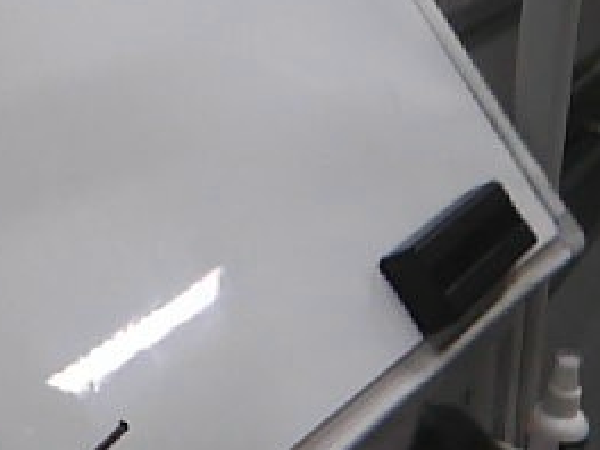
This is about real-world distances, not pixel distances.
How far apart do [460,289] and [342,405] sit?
0.12m

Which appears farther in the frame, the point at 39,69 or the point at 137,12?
the point at 137,12

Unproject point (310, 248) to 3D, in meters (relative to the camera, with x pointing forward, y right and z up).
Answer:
(0.626, 0.005, -0.013)

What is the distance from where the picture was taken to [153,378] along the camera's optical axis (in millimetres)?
515

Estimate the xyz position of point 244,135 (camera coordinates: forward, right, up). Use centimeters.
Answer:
(62.4, -3.1, 5.0)

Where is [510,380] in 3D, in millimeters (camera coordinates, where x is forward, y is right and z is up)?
(886, 158, -118)

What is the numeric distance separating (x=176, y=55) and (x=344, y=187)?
131 mm

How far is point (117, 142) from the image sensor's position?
55.5cm

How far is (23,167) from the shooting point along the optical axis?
509mm

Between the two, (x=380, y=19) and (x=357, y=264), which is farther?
(x=380, y=19)

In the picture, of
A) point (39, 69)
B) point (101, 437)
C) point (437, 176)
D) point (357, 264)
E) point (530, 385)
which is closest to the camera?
point (101, 437)

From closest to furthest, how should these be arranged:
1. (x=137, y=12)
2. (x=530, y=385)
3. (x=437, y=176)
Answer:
(x=137, y=12) → (x=437, y=176) → (x=530, y=385)

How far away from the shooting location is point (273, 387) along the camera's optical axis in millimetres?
565

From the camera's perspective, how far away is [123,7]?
594 mm

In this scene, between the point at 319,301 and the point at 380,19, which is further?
the point at 380,19

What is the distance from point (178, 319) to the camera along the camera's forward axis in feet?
1.77

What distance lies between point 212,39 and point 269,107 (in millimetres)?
52

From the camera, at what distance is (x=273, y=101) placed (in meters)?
0.65

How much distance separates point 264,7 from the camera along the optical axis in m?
0.68

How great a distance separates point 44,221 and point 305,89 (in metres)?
0.23

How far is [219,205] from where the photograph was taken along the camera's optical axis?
58.9cm

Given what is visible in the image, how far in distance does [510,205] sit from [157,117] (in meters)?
0.26

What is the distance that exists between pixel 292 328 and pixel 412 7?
1.019ft
